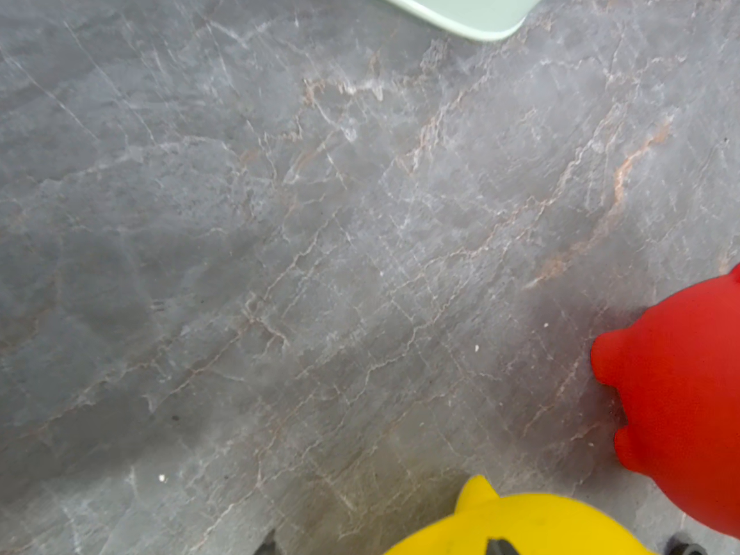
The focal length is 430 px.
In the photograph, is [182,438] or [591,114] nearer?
[182,438]

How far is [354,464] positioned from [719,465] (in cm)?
15.2

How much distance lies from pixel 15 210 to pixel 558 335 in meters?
0.230

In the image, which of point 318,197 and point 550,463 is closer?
point 318,197

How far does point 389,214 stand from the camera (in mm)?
192

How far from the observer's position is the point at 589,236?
244 millimetres

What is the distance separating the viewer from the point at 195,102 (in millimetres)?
165

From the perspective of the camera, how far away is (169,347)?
148 mm

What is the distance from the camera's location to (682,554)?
0.754 feet

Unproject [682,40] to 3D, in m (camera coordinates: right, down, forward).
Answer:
(0.224, -0.158, 0.315)

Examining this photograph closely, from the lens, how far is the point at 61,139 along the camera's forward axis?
14.6 centimetres

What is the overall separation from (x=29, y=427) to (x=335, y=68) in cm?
16.5

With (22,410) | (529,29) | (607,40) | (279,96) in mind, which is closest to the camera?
(22,410)

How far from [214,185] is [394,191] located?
0.247 ft

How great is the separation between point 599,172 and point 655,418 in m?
0.135

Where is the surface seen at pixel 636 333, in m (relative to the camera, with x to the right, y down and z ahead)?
(0.133, 0.026, 0.208)

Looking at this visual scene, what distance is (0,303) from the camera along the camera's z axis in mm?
132

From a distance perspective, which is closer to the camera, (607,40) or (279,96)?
(279,96)

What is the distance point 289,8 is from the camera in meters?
0.187

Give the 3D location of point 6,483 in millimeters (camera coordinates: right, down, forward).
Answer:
(-106, 56, 124)

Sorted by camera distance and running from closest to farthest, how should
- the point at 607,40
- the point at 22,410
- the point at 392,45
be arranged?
the point at 22,410, the point at 392,45, the point at 607,40

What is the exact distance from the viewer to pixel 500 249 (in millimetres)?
215

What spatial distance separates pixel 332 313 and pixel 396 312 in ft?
0.096
